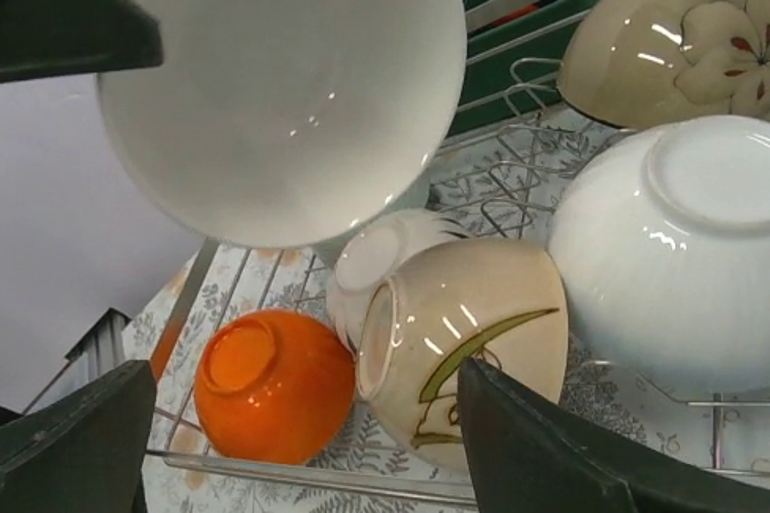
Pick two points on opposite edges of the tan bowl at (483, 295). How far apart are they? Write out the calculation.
True size ~ 9.9 cm
Edge pixels: (374, 414), (556, 273)
Apparent size = sqrt((556 - 374)**2 + (414 - 273)**2) = 230 px
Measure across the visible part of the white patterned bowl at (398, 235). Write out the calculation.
True size ~ 9.4 cm
Edge pixels: (330, 319), (436, 211)
Apparent size = sqrt((436 - 330)**2 + (319 - 211)**2) = 151 px
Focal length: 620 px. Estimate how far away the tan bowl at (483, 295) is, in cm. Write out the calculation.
Distance = focal length * true size / apparent size = 620 * 9.9 / 230 = 26.7 cm
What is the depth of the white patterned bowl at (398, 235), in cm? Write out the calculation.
Distance = focal length * true size / apparent size = 620 * 9.4 / 151 = 38.6 cm
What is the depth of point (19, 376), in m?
0.813
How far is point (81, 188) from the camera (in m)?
0.715
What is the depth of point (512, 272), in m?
0.260
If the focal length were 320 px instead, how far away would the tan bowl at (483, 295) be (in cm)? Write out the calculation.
Distance = focal length * true size / apparent size = 320 * 9.9 / 230 = 13.8 cm
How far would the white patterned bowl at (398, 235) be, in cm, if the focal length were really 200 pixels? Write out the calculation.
Distance = focal length * true size / apparent size = 200 * 9.4 / 151 = 12.5 cm
